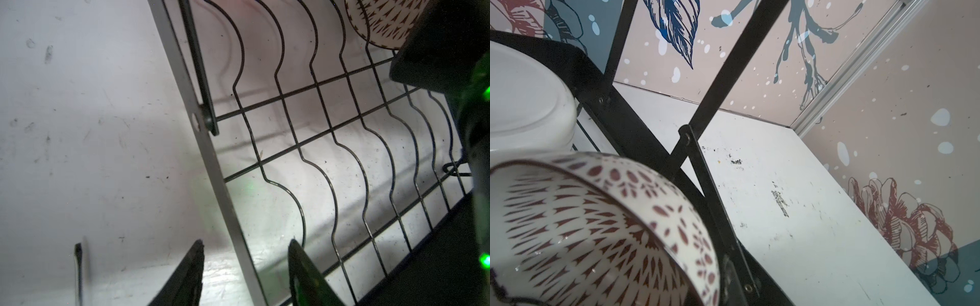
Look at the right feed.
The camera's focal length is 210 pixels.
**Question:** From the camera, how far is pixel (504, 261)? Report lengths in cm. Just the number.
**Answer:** 9.5

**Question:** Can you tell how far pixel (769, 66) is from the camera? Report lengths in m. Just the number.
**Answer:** 0.507

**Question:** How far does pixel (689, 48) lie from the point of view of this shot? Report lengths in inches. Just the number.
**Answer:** 15.0

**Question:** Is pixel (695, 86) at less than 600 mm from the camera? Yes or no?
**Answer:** yes

